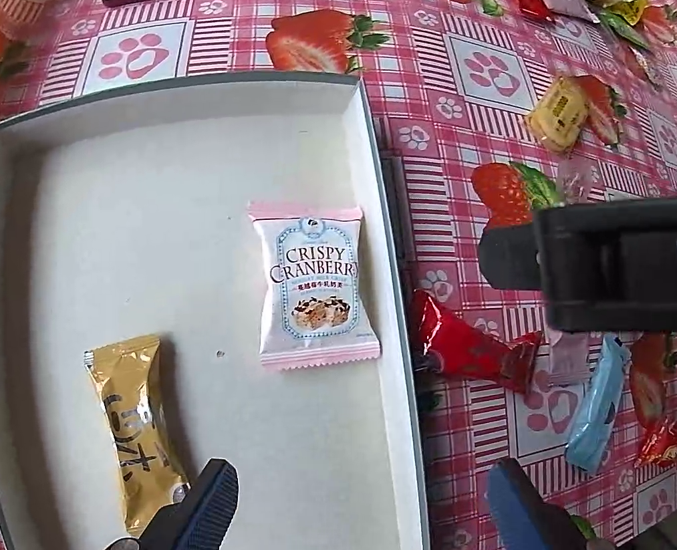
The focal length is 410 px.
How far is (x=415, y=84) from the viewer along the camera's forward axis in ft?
0.825

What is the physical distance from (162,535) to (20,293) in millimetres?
173

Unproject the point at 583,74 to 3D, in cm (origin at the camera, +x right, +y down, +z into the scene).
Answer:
(22.2, -20.5, 30.8)

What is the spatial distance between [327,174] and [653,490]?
0.346 m

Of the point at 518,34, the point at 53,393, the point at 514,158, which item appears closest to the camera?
the point at 53,393

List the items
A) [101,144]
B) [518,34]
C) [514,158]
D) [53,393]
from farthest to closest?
[518,34], [514,158], [101,144], [53,393]

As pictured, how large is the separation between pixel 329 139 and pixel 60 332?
0.177 meters

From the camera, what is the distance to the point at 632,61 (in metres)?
0.348

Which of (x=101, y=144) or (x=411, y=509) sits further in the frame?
(x=101, y=144)

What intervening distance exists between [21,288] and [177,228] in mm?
94

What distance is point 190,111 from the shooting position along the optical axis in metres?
0.208

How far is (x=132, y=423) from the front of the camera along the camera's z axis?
0.155 metres

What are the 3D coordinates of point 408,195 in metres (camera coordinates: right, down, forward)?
(0.039, -0.046, 0.231)

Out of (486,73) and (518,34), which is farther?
(518,34)

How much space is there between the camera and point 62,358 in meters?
0.170

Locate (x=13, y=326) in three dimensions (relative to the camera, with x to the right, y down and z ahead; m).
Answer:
(-0.172, 0.016, 0.166)

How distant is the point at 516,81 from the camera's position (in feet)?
0.915

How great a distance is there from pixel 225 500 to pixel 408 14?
1.068 ft

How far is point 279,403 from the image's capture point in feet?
0.616

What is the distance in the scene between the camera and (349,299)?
0.619 ft

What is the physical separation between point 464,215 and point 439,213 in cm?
1.7

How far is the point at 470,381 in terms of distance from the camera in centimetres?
21.4
